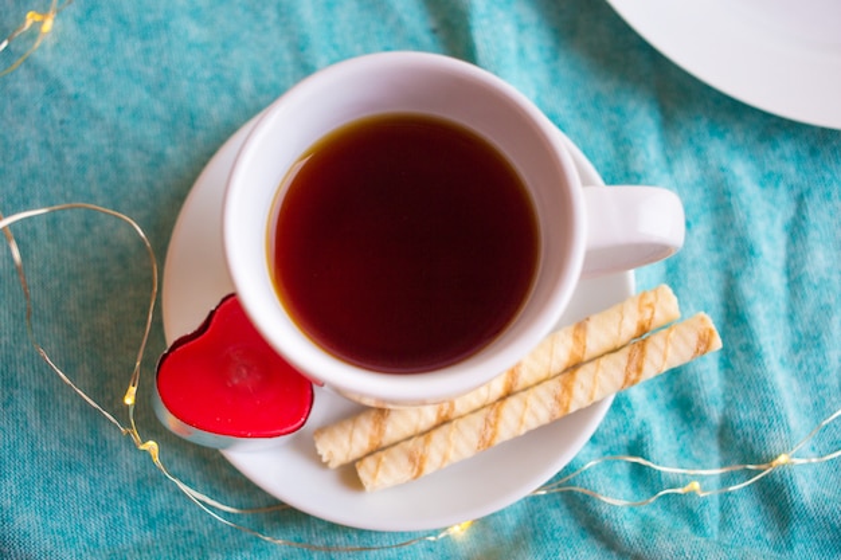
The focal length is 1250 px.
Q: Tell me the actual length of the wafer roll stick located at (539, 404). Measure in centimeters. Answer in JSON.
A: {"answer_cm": 11.2}
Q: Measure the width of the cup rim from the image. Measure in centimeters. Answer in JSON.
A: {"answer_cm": 8.8}
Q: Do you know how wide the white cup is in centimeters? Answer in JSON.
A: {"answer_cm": 8.8}
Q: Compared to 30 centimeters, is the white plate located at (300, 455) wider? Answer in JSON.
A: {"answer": false}
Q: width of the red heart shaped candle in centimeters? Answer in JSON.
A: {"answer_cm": 4.5}
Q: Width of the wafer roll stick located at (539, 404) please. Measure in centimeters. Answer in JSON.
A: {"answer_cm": 1.0}
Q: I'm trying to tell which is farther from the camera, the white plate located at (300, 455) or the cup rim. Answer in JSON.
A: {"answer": "white plate"}
